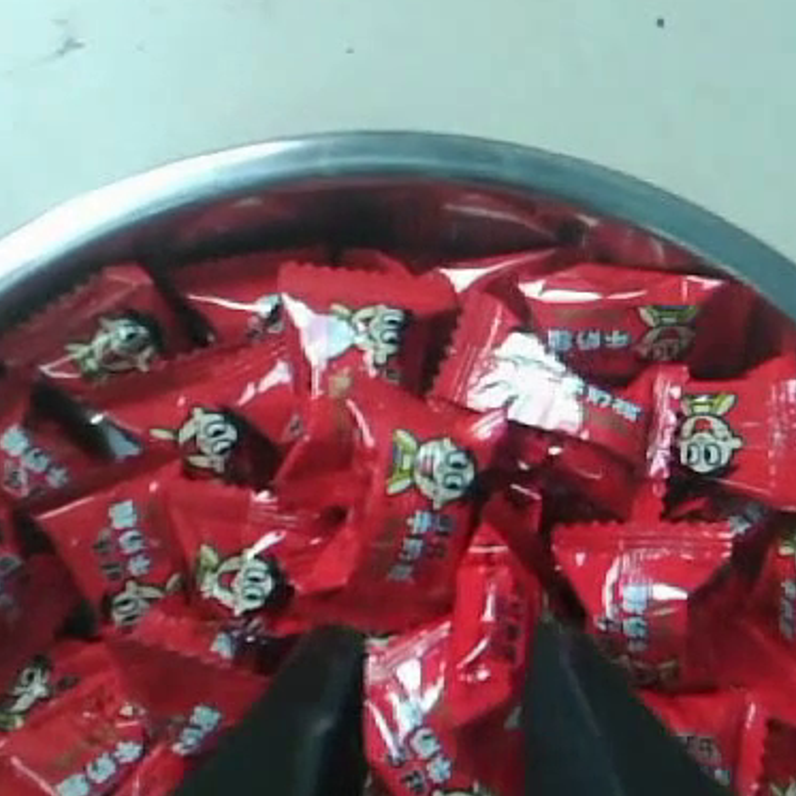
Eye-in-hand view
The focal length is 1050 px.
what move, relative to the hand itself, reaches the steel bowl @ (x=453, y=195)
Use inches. 0.1 inches right, 1.7 inches up and 3.5 inches forward.
